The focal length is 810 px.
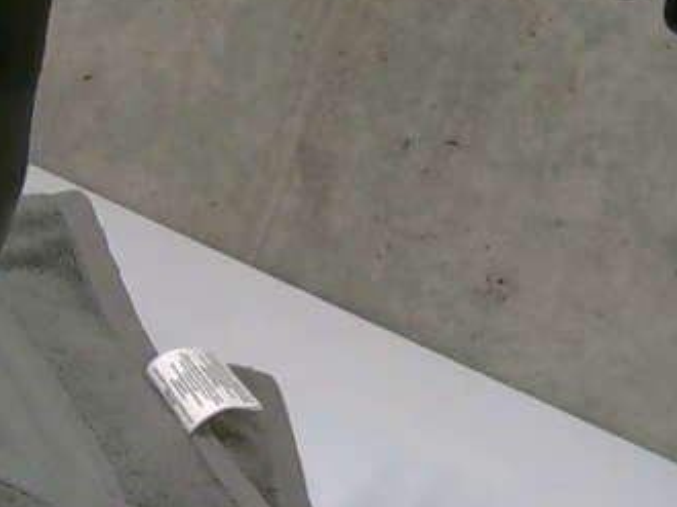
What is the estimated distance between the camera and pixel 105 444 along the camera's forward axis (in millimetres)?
353

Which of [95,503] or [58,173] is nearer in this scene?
[95,503]

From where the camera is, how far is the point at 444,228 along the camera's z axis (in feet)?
2.180

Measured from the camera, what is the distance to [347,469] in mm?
489

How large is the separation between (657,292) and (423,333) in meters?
0.192

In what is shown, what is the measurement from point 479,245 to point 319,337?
149mm

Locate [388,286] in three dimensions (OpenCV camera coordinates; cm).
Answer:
(4.3, 2.7, 69.1)

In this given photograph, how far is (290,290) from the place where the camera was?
70.4 centimetres

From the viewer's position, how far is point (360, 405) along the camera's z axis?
561 mm

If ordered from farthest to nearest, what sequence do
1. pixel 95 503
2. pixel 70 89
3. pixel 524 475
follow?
1. pixel 70 89
2. pixel 524 475
3. pixel 95 503

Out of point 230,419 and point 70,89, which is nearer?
point 230,419

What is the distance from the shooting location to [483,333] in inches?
26.35

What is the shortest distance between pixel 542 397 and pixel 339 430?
0.214 meters

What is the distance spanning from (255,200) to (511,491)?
33.8 centimetres

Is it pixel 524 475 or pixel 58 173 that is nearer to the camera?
pixel 524 475

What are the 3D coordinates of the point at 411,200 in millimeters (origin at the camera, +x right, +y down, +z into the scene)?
(61, -45, 670)

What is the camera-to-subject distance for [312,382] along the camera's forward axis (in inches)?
22.49

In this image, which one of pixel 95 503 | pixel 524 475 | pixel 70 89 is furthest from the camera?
pixel 70 89

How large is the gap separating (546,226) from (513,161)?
0.058 m

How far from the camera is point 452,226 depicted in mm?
662

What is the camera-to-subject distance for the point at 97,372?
1.270 ft

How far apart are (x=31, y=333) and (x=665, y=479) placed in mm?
460

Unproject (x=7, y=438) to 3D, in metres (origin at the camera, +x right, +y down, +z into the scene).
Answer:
(-0.132, 0.074, 0.334)
